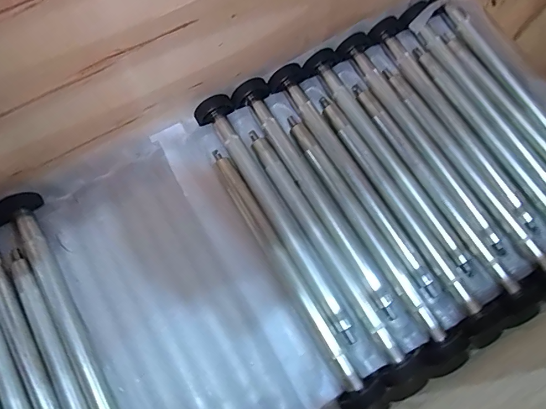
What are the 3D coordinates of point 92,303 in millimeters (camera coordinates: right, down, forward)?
(-275, 152, 605)

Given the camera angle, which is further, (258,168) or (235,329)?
(258,168)

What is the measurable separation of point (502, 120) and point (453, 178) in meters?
0.154

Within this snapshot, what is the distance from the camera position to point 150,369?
0.580 metres

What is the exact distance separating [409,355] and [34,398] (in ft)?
1.731

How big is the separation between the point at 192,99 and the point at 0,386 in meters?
0.504

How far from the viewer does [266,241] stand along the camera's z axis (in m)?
0.622

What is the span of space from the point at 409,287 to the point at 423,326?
60 mm

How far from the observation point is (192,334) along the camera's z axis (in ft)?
1.974

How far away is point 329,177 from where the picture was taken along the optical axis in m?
0.659

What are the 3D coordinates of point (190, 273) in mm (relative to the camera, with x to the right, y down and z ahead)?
(-132, 110, 630)

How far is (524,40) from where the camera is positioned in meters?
0.704

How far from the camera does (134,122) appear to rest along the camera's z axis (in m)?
0.639

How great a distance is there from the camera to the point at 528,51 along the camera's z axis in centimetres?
70.7

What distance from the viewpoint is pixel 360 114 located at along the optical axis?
0.693m

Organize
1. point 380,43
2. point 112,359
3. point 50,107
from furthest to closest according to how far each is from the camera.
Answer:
point 380,43
point 112,359
point 50,107

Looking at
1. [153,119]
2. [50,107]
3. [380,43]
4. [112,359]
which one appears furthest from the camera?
[380,43]

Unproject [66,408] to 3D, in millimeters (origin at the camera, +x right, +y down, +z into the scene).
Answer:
(-283, 280, 542)

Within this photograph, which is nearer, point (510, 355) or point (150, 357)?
point (510, 355)

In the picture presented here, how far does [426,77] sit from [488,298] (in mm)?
395

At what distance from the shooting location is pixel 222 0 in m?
0.517

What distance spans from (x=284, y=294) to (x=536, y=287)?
37.6 cm

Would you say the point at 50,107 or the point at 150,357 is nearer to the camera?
the point at 50,107
